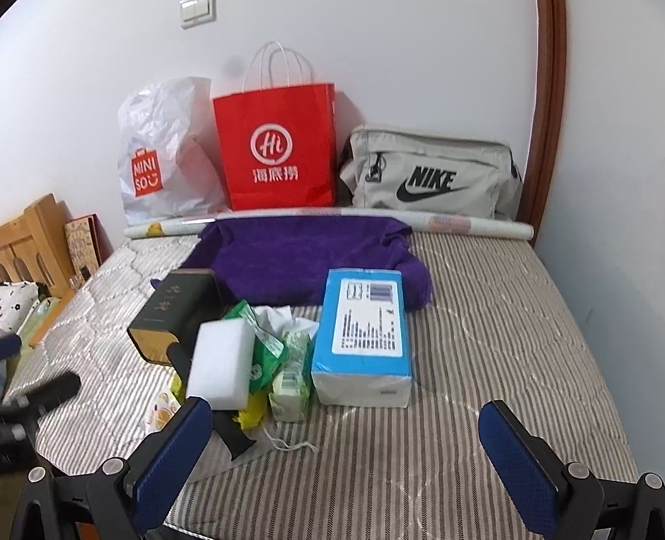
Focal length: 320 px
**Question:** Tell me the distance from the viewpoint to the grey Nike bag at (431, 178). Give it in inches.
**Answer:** That's 22.2 inches.

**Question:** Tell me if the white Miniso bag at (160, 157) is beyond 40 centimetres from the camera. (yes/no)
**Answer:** Yes.

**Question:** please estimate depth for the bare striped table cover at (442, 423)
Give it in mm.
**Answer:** About 267 millimetres from the camera.

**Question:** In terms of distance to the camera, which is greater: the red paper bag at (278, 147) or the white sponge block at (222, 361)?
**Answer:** The red paper bag is more distant.

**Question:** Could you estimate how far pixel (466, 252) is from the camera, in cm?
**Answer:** Maybe 53.1 centimetres.

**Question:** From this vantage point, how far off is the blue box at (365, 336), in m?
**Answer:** That's 0.289 metres.

